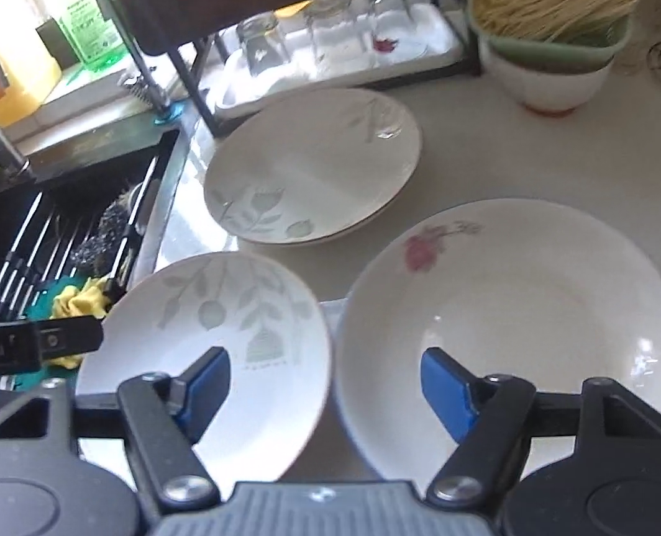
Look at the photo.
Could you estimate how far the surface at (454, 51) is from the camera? 16.8 inches
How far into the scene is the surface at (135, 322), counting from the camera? 12.7 inches
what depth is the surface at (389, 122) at 15.0 inches
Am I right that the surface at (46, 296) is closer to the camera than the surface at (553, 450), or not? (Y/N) N
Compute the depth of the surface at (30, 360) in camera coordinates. 6.9 inches
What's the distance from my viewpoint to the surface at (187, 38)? 18.2 inches
